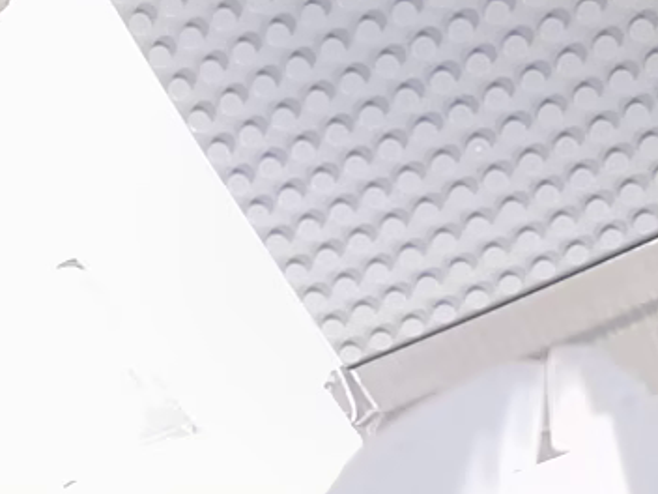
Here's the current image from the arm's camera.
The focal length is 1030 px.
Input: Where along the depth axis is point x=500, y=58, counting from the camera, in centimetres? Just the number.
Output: 20.0
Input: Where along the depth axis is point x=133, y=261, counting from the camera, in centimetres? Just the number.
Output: 23.2
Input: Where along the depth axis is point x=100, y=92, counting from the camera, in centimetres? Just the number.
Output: 21.2
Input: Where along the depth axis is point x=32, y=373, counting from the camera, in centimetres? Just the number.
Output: 25.2
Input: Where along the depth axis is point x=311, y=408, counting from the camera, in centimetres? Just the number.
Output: 24.8
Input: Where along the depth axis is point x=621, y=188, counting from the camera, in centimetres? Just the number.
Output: 21.1
